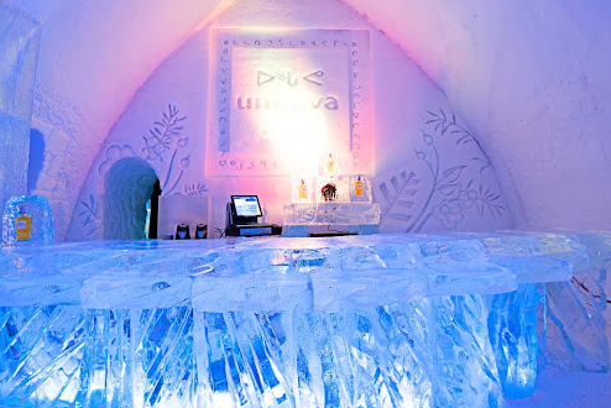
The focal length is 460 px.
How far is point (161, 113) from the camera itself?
441 cm

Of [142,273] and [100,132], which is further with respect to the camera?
[100,132]

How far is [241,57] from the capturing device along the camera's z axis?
14.9 feet

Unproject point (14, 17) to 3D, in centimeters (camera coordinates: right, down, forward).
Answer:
(-147, -94, 216)

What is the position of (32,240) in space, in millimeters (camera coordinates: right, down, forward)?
(-1235, 165, 1990)

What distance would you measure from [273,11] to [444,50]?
1.70 meters

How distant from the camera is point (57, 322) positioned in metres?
1.78

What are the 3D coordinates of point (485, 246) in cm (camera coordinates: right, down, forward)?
(74, 17, 204)

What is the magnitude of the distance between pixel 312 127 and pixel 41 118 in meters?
2.45

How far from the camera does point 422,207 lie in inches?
186

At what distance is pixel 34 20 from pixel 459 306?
102 inches

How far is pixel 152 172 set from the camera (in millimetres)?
5199

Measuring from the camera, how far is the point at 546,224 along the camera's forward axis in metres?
4.29

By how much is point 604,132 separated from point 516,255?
1.81 meters

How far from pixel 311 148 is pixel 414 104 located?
3.76 ft

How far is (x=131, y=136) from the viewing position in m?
4.38

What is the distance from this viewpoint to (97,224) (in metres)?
4.30

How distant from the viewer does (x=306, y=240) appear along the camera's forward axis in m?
2.18

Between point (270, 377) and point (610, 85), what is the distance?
2866 mm

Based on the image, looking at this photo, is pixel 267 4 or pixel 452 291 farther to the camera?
pixel 267 4
